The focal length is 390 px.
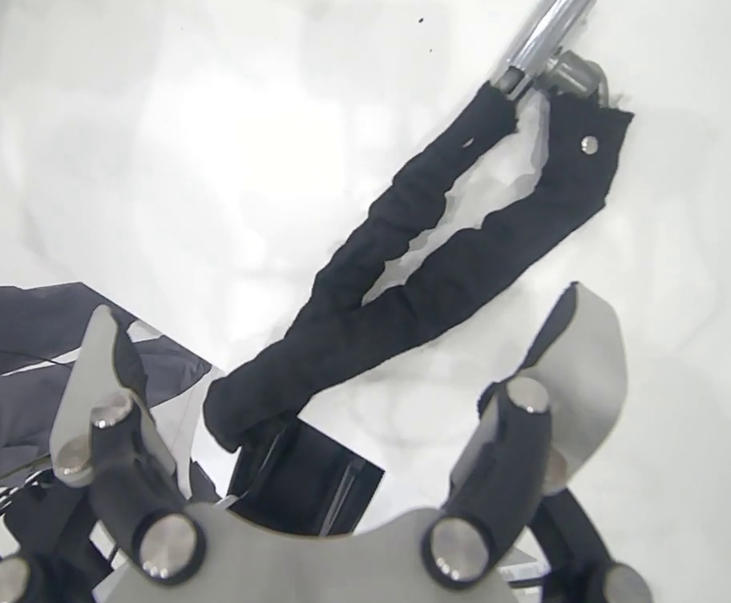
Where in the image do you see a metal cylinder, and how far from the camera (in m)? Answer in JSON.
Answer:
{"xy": [549, 30], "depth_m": 0.149}

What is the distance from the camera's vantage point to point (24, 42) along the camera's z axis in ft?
0.689

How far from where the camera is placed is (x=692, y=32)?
14.9 cm

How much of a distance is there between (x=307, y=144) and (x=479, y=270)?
0.107 m

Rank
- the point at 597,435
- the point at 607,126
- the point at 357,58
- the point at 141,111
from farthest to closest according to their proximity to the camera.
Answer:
the point at 141,111, the point at 357,58, the point at 607,126, the point at 597,435

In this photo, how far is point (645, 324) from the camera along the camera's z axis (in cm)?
18.6

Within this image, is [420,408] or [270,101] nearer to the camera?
[270,101]

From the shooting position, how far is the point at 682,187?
0.547ft

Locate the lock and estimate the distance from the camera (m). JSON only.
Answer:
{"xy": [449, 235], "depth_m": 0.193}

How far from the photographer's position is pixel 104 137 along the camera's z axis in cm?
21.9

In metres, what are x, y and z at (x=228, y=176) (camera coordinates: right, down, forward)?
(-0.077, -0.072, 0.209)

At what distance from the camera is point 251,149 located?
0.202 m

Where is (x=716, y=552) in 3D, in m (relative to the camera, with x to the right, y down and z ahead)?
(0.187, 0.133, 0.210)

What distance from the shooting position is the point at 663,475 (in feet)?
0.671

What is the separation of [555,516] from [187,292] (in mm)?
228

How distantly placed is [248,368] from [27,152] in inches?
9.03

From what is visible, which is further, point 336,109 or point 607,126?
point 336,109

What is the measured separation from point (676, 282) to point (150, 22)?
0.296 meters

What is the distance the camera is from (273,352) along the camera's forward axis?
0.203 metres
